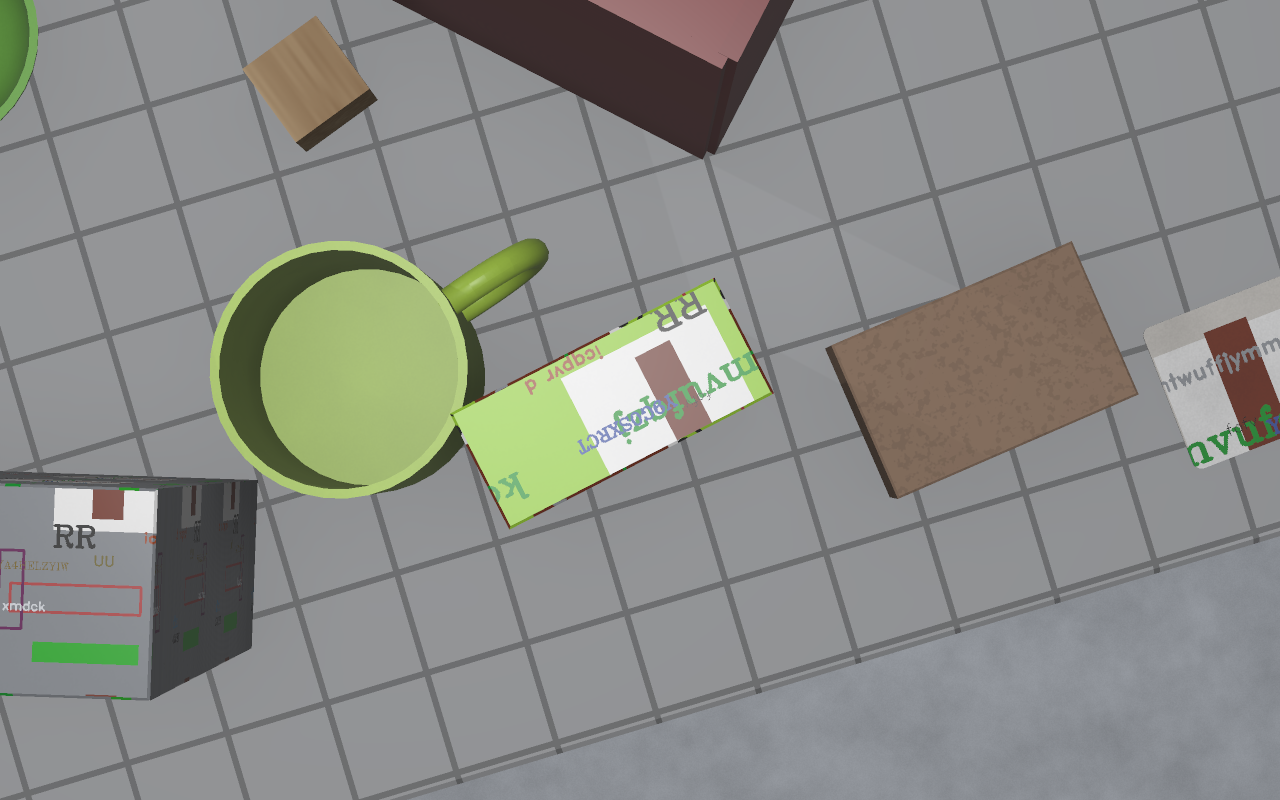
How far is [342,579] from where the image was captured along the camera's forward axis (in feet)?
3.307

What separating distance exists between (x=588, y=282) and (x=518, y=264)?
0.282 ft

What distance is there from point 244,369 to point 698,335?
212 millimetres

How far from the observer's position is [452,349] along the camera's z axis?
1.005 m

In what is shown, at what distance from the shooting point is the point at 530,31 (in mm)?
898

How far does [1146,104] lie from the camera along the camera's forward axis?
101.1 cm

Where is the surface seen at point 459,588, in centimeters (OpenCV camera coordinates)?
(-6.4, 6.7, 100.8)

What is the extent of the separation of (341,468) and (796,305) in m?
0.172

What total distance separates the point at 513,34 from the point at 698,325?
160 millimetres

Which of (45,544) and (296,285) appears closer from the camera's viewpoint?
(45,544)

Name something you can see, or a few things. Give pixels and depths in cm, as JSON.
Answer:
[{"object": "block", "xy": [310, 84], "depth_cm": 97.9}]

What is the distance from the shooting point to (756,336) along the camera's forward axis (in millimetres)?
1009

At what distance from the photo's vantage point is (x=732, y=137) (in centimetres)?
101.1

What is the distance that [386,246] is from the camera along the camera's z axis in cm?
101.0

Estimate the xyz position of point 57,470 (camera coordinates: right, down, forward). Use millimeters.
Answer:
(-208, 25, 1009)

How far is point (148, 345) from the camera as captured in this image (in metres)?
1.009

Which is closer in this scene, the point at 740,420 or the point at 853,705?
the point at 740,420

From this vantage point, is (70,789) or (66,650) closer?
(66,650)
